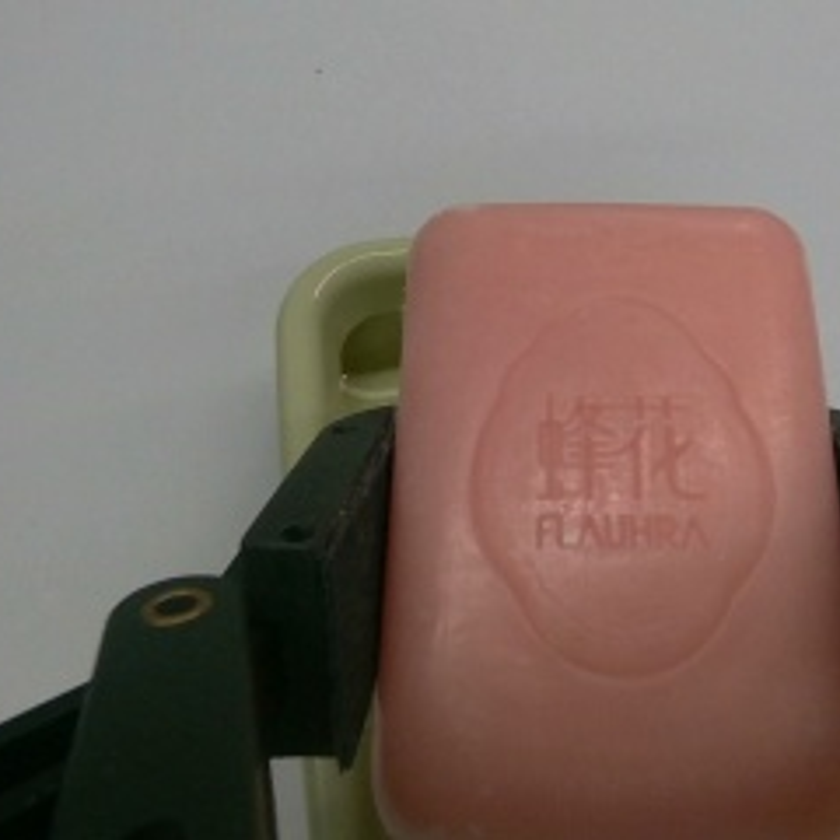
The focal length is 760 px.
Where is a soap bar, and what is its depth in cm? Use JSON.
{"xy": [621, 698], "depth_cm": 7.4}
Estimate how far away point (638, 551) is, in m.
0.079
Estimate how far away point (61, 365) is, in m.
0.171
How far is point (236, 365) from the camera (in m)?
0.173
